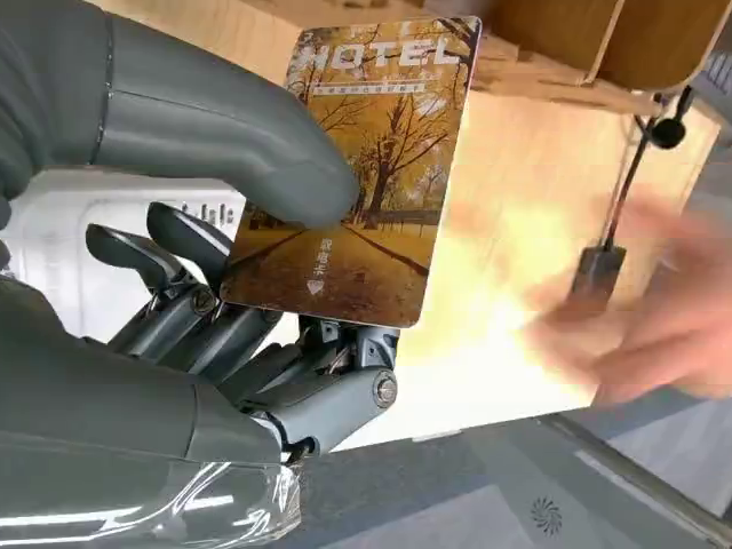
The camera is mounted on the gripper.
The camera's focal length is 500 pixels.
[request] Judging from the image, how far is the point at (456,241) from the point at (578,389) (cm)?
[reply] About 32.2 cm.
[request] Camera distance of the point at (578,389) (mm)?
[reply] 542 mm, roughly.
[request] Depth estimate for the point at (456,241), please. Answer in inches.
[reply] Roughly 12.3 in from the viewpoint.
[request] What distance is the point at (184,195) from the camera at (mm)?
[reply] Estimated at 192 mm.
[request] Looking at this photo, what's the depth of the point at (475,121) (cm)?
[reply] Estimated at 28.3 cm.
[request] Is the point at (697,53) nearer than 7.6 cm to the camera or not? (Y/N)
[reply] N
